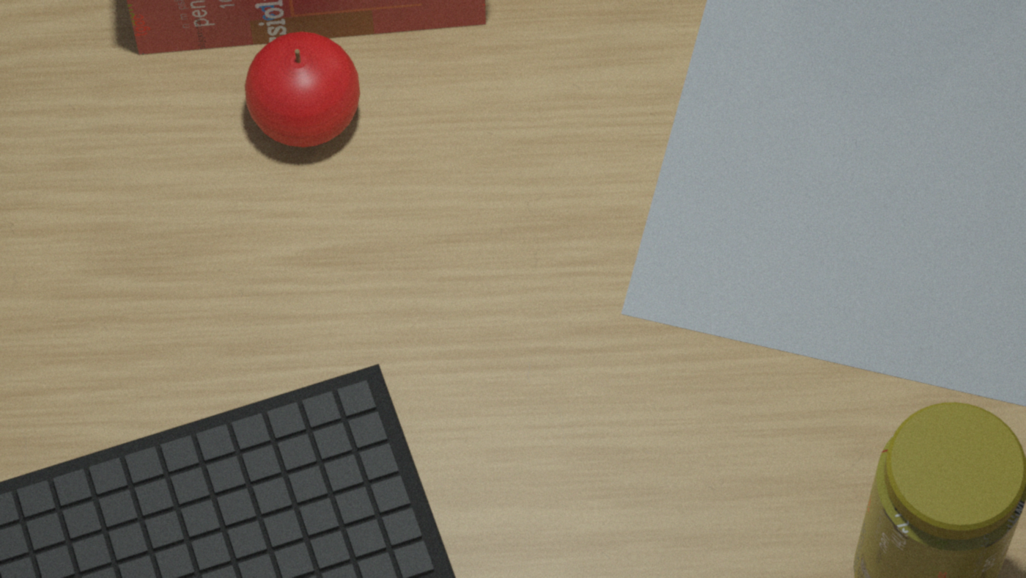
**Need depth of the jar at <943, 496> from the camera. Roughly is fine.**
about 133cm

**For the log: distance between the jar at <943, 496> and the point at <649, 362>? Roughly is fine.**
about 23cm

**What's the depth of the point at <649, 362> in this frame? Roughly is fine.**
about 151cm

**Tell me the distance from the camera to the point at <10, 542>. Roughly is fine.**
about 145cm

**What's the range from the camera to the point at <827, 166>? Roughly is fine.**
about 157cm

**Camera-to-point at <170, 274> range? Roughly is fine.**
about 154cm

